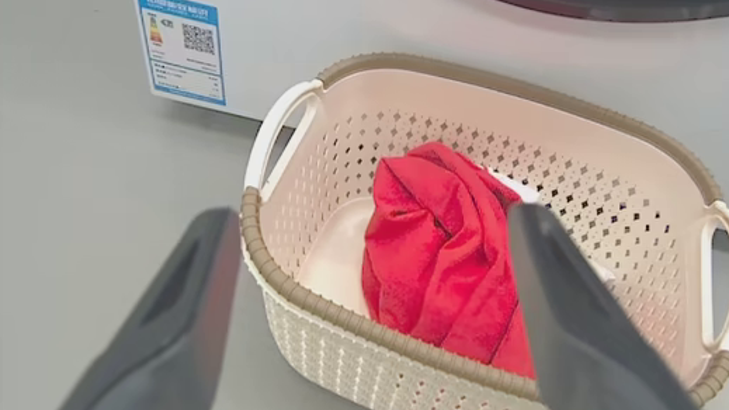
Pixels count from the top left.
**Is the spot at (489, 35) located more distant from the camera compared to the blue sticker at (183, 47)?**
no

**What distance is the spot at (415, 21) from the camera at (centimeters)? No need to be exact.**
45 cm

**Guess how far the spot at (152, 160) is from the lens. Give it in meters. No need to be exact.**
0.53 m

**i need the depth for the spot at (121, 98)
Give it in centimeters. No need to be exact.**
55 cm

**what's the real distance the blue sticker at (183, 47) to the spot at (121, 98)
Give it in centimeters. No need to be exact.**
8 cm

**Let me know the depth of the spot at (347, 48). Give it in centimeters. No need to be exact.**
47 cm

